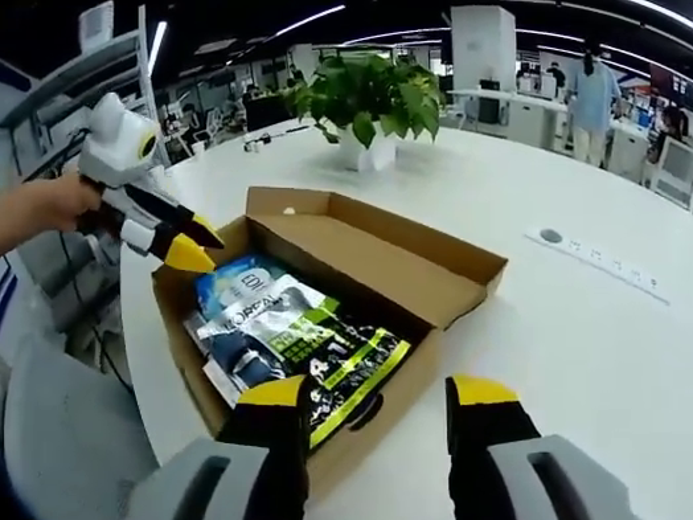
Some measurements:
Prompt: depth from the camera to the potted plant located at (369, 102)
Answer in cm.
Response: That's 51.8 cm.

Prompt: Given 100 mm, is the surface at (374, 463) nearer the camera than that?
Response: no

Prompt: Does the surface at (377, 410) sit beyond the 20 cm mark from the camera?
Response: no

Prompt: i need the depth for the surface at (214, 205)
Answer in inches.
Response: Maybe 25.6 in.

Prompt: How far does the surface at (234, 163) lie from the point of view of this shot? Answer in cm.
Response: The depth is 96.4 cm.

